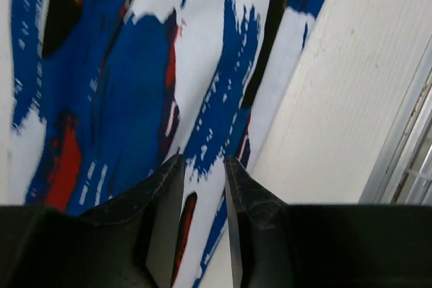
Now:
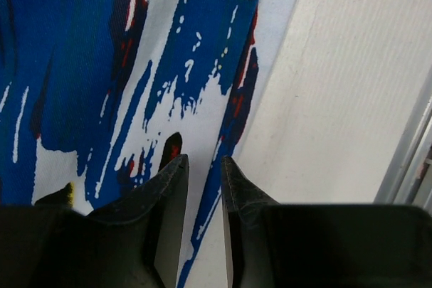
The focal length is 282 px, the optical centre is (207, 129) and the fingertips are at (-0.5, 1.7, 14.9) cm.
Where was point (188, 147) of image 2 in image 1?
[200, 201]
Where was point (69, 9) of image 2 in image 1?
[133, 123]
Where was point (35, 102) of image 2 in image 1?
[111, 176]
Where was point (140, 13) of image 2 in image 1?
[174, 126]
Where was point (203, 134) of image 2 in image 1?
[212, 193]
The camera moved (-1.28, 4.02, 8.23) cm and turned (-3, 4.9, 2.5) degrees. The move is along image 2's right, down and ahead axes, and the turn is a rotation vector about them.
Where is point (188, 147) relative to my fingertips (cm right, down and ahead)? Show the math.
Match in image 1: (200, 201)
Lens distortion: small
With the camera's turn undone = (200, 201) rotated by (3, -4.9, -2.5) degrees = (179, 187)
Shift in y = 187 - 147 = 40 px
Pixels from centre = 187 - 129 = 58 px
Depth = (focal length * move down - pixels from centre * move ahead) / shift = (282 * 4.02 - 58 * 8.23) / 40 = (1133.64 - 477.34) / 40 = 656.3 / 40 = 16.4 cm
Right of the camera = (x - centre x) * depth / focal length = (188 - 207) * 16.4 / 282 = -1.1 cm
Down from the camera = (y - centre y) * depth / focal length = (147 - 129) * 16.4 / 282 = 1.0 cm
From the fingertips = (right, down, depth) - fingertips = (-1.1, 1.0, 16.4) - (-0.5, 1.7, 14.9) = (-0.6, -0.7, 1.5) cm
If I closed now, would that point be between the fingertips? maybe
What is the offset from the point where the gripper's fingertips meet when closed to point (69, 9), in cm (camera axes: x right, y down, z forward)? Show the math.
Match in image 1: (133, 123)
Lens distortion: small
With the camera's turn undone = (133, 123) rotated by (3, -4.9, -2.5) degrees = (106, 112)
Shift in y = 112 - 9 = 103 px
Pixels from centre = 112 - 129 = -17 px
Depth = (focal length * move down - pixels from centre * move ahead) / shift = (282 * 4.02 - (-17) * 8.23) / 103 = (1133.64 - (-139.91)) / 103 = 1273.55 / 103 = 12.4 cm
Right of the camera = (x - centre x) * depth / focal length = (69 - 207) * 12.4 / 282 = -6.1 cm
Down from the camera = (y - centre y) * depth / focal length = (9 - 129) * 12.4 / 282 = -5.3 cm
From the fingertips = (right, down, depth) - fingertips = (-6.1, -5.3, 12.4) - (-0.5, 1.7, 14.9) = (-5.6, -7.0, -2.5) cm
If I closed now, would that point be between the fingertips? no
